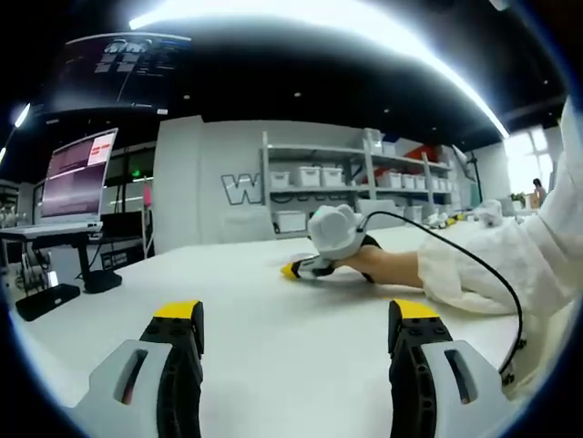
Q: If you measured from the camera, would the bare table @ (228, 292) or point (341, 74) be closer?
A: bare table @ (228, 292)
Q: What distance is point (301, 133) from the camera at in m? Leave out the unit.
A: 3.07
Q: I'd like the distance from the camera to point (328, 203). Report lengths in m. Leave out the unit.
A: 3.17
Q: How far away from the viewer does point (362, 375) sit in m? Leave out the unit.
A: 0.10
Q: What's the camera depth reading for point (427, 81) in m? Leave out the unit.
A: 1.93
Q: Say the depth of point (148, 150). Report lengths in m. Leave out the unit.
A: 2.68
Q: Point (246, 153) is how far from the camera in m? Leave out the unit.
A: 2.81
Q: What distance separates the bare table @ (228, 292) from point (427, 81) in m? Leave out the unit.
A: 3.64
